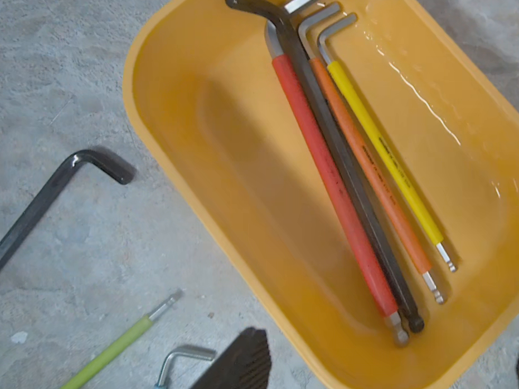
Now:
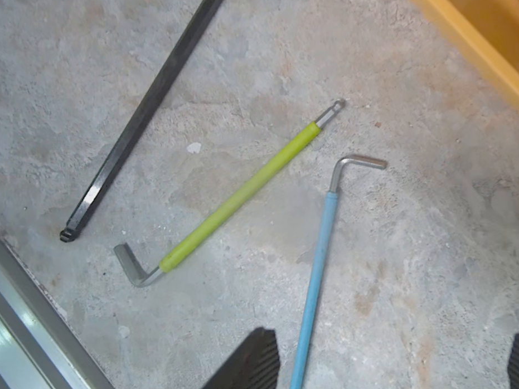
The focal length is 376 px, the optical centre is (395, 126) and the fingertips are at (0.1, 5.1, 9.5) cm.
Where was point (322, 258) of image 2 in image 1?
out of view
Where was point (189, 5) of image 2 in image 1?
[30, 185]
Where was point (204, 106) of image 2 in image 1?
[35, 292]
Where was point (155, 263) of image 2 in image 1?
out of view
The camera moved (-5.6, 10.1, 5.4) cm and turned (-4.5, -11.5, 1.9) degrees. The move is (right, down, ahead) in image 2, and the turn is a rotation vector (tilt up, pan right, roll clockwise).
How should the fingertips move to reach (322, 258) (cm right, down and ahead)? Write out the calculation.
In image 1: out of view, so can't triangulate
Depth by eye ≈ 21.5 cm
Right of the camera ≈ -4.2 cm
Down from the camera ≈ 7.0 cm
Offset = (right, down, depth) − fingertips = (-4.2, 7.0, 21.5) − (0.1, 5.1, 9.5) = (-4.3, 1.9, 12.0) cm
Between the fingers? no
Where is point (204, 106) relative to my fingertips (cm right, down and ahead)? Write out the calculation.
In image 1: (35, 292)
Lens distortion: small, but non-square pixels can throw off triangulation
Depth by eye ≈ 24.4 cm
Right of the camera = (x − centre x) × depth ÷ focal length = (204 − 395) × 24.4 ÷ 376 = -12.4 cm
Down from the camera = (y − centre y) × depth ÷ focal length = (106 − 126) × 24.4 ÷ 376 = -1.3 cm
Offset = (right, down, depth) − fingertips = (-12.4, -1.3, 24.4) − (0.1, 5.1, 9.5) = (-12.5, -6.4, 14.9) cm
Between the fingers? no
